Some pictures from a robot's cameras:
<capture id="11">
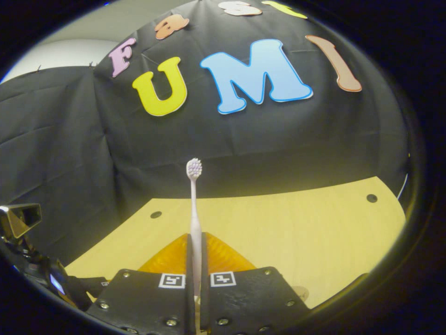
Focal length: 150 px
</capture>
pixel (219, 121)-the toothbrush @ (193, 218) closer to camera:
the toothbrush @ (193, 218)
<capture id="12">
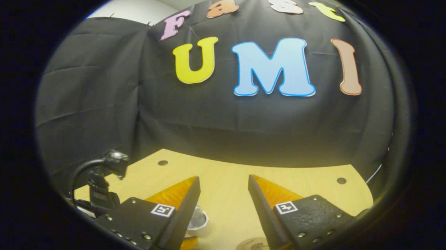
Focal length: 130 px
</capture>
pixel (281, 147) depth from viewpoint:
52.5 centimeters
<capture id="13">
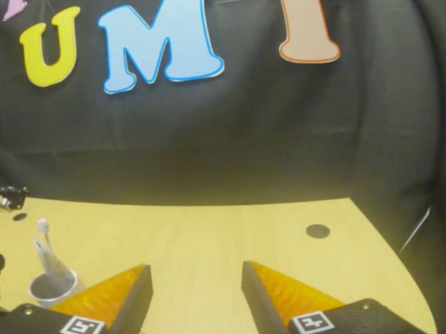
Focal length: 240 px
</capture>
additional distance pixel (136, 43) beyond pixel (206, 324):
26.2 centimeters
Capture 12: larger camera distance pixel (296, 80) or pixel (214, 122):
pixel (214, 122)
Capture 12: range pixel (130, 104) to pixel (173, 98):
47.5 centimeters
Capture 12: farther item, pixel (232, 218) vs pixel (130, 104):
pixel (130, 104)
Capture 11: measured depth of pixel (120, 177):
92.0 centimeters
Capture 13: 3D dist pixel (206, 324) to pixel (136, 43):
70.8 centimeters
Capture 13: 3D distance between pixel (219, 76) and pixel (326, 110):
26.6 centimeters
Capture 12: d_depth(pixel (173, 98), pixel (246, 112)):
18.6 centimeters
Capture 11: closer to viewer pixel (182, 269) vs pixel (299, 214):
pixel (182, 269)
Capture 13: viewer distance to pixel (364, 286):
29.0 centimeters
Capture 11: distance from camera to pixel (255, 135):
54.1 centimeters
